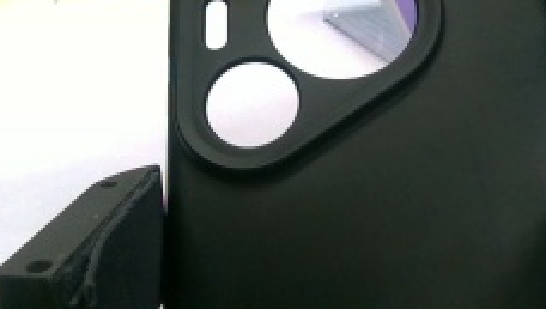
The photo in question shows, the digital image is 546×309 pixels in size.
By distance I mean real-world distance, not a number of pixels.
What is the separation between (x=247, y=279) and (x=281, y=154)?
0.021 meters

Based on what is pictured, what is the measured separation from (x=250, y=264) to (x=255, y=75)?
0.249 metres

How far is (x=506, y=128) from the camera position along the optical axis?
0.084 m

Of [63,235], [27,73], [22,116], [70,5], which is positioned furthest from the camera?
[70,5]

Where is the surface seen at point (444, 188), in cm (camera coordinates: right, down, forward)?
(2.8, 0.5, 8.2)

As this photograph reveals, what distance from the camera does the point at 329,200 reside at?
3.29 inches

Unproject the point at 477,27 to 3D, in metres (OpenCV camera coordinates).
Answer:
(0.036, -0.022, 0.091)

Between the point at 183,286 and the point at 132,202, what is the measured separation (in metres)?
0.015

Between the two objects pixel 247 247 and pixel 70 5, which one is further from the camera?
pixel 70 5

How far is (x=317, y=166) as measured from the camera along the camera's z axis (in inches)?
3.38

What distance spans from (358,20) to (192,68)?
1.039 ft

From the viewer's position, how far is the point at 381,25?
385mm

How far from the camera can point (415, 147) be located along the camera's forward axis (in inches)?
3.35

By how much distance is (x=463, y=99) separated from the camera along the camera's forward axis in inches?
3.41

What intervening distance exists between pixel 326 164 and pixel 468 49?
0.106 feet

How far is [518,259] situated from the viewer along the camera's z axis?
0.077 meters

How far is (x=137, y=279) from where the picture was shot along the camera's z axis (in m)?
0.080

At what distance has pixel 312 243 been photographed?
0.267ft

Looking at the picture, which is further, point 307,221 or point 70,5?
point 70,5

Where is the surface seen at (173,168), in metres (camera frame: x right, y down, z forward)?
(-0.017, 0.003, 0.091)

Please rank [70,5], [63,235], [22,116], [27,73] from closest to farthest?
[63,235]
[22,116]
[27,73]
[70,5]

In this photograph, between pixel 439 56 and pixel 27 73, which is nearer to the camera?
pixel 439 56
